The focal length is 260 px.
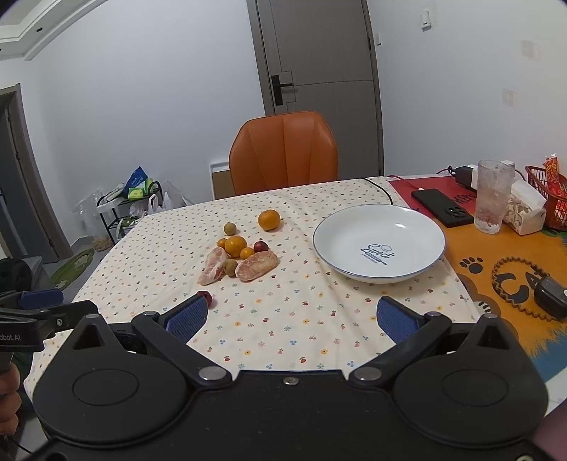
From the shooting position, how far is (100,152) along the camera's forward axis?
74.97 inches

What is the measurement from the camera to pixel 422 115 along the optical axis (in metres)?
1.238

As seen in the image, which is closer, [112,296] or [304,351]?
[304,351]

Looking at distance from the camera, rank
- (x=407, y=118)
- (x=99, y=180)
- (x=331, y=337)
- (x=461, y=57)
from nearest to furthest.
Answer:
1. (x=331, y=337)
2. (x=461, y=57)
3. (x=407, y=118)
4. (x=99, y=180)

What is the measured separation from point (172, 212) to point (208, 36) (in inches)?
66.01

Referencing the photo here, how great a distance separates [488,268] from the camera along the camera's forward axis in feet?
1.099

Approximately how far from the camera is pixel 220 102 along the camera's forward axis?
1818 mm

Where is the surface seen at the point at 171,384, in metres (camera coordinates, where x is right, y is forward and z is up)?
(-0.027, 0.048, -0.034)

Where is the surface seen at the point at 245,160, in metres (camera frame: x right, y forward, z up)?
(-0.205, 1.143, 0.331)

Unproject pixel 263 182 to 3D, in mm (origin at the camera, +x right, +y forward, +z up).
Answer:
(-130, 1210, 241)

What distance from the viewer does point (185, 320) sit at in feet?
0.354

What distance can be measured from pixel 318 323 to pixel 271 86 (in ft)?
6.240

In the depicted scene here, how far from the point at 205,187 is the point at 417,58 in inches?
73.28

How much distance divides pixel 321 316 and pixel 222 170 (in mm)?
1859

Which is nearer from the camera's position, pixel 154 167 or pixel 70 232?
pixel 154 167

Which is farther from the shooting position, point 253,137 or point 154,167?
point 154,167

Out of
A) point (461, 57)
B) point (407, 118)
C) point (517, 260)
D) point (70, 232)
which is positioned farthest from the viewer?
point (70, 232)

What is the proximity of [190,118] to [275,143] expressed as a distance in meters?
1.133

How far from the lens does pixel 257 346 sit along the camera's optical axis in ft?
0.975

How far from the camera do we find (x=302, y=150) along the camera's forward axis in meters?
1.139

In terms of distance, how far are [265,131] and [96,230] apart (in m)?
2.158

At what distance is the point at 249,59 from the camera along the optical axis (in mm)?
1659

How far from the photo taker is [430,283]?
335mm
